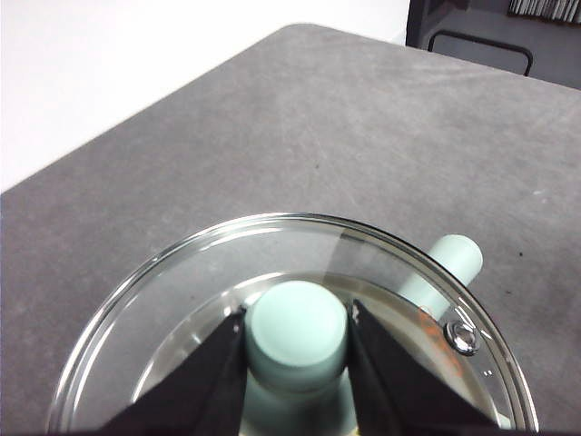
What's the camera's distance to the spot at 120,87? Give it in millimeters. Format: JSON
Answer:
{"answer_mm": 572}
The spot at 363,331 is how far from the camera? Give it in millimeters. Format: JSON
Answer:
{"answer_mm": 100}
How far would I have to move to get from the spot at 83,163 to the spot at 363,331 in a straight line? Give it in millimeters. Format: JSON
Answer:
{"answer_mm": 526}
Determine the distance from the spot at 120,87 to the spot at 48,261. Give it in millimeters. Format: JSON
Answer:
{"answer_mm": 271}
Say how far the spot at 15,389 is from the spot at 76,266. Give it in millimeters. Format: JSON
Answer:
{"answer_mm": 122}
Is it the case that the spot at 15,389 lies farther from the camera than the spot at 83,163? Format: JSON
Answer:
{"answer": false}
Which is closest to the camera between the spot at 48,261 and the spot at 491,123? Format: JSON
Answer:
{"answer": "spot at 48,261"}
